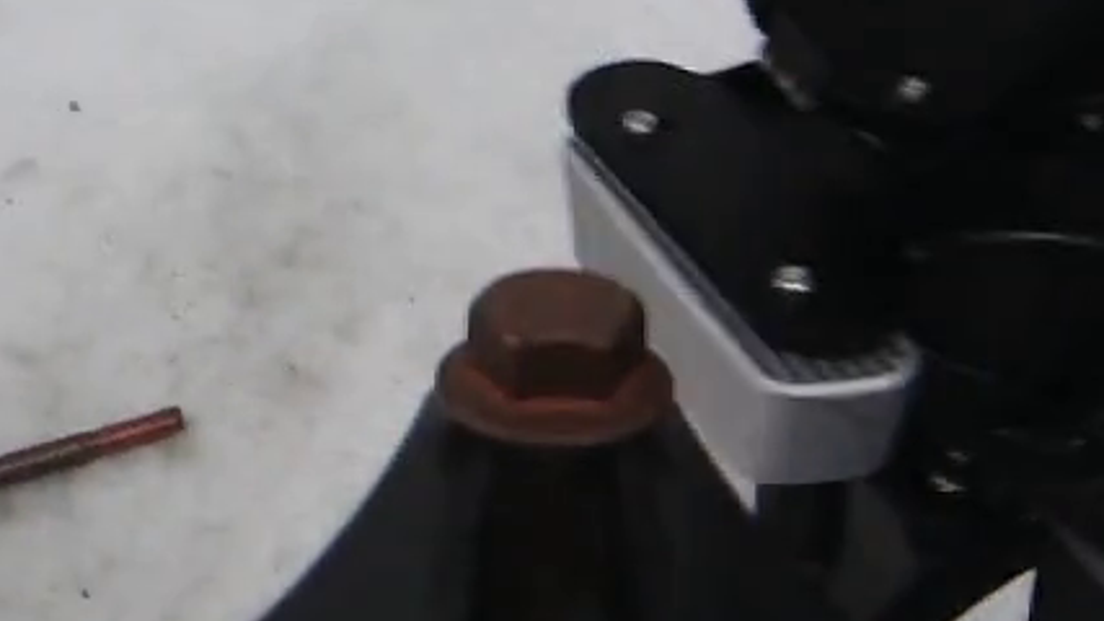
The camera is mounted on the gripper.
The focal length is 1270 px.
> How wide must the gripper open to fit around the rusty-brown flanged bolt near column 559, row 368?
Somewhere near 18 millimeters.
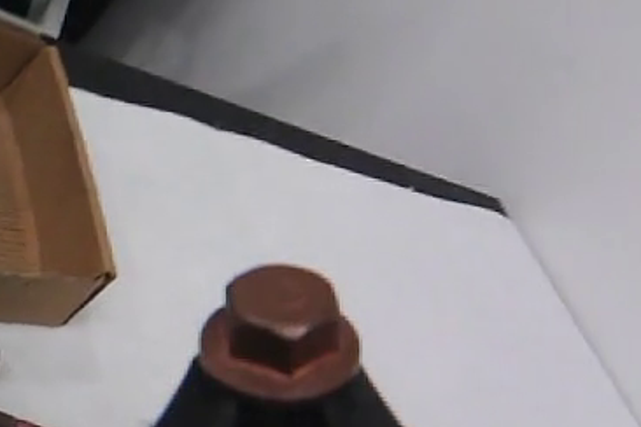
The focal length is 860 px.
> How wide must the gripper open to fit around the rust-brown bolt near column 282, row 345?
Somewhere near 19 millimeters.
